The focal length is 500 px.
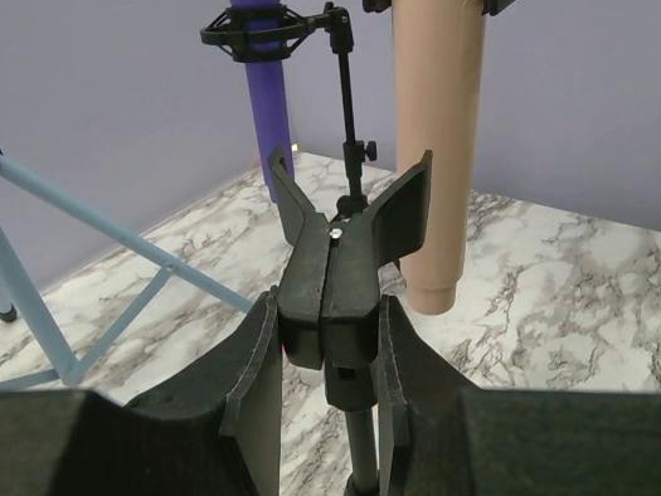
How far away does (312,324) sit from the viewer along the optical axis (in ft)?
0.417

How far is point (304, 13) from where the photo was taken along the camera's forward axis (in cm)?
81.9

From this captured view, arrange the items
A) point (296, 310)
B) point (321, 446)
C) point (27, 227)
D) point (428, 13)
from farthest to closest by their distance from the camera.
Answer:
point (27, 227), point (321, 446), point (428, 13), point (296, 310)

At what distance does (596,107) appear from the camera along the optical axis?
0.625 m

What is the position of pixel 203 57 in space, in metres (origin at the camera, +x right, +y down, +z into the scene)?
(-0.197, -0.296, 0.771)

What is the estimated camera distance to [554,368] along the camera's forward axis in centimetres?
45.3

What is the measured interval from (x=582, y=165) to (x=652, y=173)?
0.088m

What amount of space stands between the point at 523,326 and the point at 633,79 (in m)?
0.349

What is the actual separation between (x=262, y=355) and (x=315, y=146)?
891 millimetres

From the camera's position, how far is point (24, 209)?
0.630 m

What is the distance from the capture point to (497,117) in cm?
71.1

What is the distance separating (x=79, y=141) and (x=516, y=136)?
23.82 inches

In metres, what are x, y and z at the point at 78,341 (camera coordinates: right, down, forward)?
(-0.282, 0.105, 0.566)

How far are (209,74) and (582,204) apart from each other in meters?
0.604

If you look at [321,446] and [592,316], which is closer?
[321,446]

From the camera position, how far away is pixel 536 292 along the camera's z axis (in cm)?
54.0

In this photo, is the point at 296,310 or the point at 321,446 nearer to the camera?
the point at 296,310

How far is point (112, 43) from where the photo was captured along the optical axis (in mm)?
656

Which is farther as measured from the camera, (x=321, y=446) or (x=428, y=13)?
(x=321, y=446)

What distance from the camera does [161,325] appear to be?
57.2 centimetres

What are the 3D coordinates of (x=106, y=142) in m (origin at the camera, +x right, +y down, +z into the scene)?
(-0.307, -0.144, 0.689)

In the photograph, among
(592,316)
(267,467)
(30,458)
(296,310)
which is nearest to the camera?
(30,458)

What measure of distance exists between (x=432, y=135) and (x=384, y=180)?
24.76 inches
